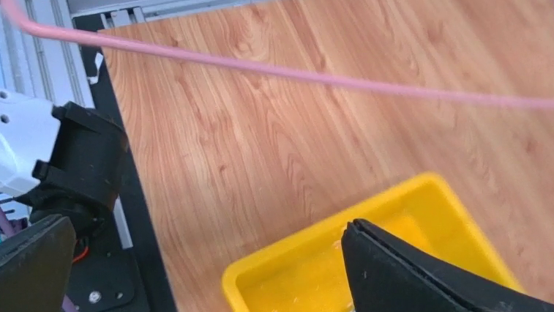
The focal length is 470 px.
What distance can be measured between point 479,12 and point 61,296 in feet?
2.370

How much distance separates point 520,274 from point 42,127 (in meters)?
0.499

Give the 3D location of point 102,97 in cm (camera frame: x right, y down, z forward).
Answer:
(-20.4, -6.8, 53.1)

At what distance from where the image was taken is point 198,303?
1.442ft

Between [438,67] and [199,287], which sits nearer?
[199,287]

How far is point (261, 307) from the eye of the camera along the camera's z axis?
0.450 m

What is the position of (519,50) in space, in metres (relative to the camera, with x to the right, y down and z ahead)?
(0.325, -0.142, 0.696)

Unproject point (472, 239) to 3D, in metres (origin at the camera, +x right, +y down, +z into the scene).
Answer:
(0.182, 0.080, 0.473)

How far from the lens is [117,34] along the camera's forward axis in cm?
56.1

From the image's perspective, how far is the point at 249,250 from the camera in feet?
1.561

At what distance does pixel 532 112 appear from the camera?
0.649 m

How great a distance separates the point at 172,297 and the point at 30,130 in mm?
216

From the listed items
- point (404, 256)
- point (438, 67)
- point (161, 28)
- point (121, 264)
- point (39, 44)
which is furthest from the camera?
point (438, 67)

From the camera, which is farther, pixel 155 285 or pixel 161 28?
pixel 161 28

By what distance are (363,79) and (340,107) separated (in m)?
0.055

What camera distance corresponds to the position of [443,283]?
0.311 feet

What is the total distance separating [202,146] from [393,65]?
277 mm

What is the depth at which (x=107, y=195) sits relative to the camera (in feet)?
1.103

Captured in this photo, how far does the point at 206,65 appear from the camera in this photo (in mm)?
569

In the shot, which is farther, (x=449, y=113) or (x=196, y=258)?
(x=449, y=113)

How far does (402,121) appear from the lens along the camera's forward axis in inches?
23.42

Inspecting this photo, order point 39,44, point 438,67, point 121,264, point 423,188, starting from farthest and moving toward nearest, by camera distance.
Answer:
point 438,67 → point 39,44 → point 423,188 → point 121,264

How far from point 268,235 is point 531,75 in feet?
1.427
